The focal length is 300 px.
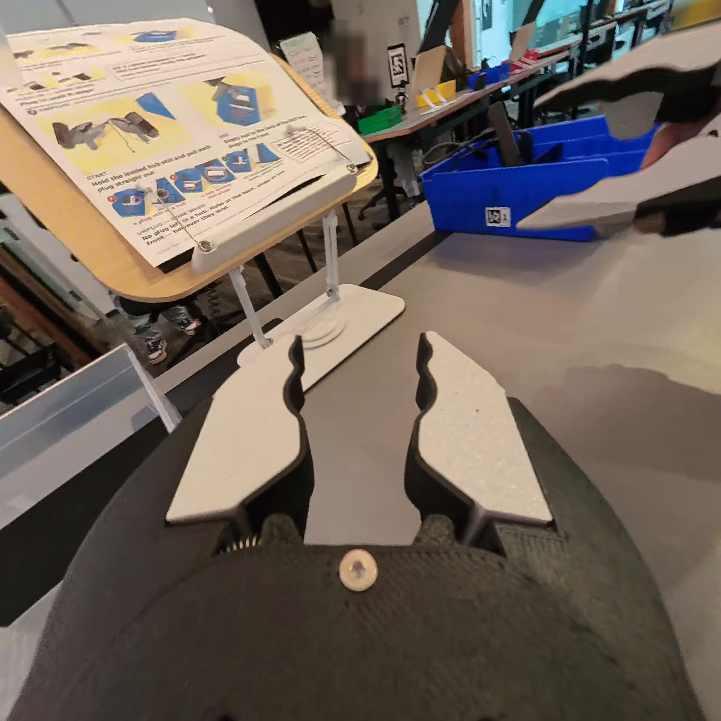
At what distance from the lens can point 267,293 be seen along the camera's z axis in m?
2.485

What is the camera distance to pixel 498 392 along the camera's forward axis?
92mm

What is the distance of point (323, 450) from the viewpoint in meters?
0.289

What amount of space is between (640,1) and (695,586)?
7166 mm

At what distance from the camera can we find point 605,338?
0.291 metres

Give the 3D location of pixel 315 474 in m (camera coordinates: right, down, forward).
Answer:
(-0.040, 0.102, 0.272)

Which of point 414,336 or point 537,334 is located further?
point 414,336

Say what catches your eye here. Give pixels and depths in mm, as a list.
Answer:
- instruction sheet (175, 136): 302 mm
- grey table (507, 312): 358 mm
- black USB hub (505, 134): 520 mm
- blue bin (519, 187): 426 mm

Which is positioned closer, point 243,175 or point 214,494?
point 214,494

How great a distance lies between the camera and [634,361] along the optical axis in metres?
0.263

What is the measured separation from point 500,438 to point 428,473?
0.89 inches

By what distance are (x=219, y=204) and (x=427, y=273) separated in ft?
1.008

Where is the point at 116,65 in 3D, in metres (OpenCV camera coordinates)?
(-0.252, -0.305, 0.313)

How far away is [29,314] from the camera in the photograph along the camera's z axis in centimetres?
185.4

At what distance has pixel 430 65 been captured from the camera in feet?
7.024

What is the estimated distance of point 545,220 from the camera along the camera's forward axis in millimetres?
202

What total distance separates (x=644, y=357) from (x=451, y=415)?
0.941 ft
